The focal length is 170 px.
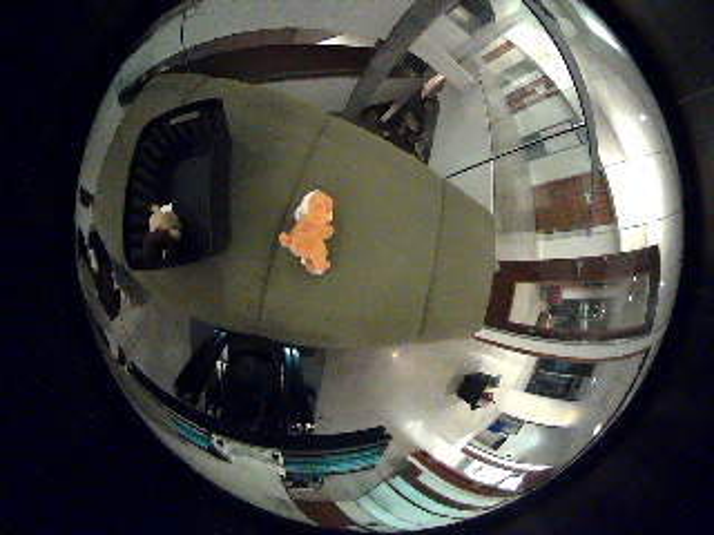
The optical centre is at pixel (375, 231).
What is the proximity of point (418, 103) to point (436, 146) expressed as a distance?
8.420 ft

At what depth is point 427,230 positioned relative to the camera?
0.657 meters

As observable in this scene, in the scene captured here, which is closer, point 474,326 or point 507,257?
point 474,326

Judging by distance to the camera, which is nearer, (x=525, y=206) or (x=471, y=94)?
(x=525, y=206)

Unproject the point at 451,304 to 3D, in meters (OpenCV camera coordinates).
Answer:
(0.343, 0.359, 0.689)

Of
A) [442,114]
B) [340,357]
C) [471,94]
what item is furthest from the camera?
[442,114]

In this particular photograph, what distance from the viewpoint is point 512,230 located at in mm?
1721

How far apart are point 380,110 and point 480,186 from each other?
4.394 metres

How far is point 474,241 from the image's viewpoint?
81.8 cm

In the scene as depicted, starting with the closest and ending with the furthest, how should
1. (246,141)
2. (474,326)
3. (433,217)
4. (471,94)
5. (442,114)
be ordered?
(246,141) → (433,217) → (474,326) → (471,94) → (442,114)

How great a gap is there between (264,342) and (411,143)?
5.539 m

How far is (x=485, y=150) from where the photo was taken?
8.101 ft

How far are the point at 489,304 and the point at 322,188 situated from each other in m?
2.174

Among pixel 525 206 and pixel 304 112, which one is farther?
pixel 525 206

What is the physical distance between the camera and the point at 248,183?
372mm

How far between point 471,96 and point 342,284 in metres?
5.026

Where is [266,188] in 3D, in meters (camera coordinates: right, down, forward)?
(-0.305, -0.106, 0.397)

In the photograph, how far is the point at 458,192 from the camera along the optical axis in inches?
31.38

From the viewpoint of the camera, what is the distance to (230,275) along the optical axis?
0.328 metres

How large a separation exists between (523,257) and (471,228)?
4.553 ft

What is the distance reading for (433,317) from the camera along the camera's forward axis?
0.631 metres

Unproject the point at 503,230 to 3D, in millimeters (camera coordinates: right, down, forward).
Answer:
(1614, 50, 1829)

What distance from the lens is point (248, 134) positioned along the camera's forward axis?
37.2 cm
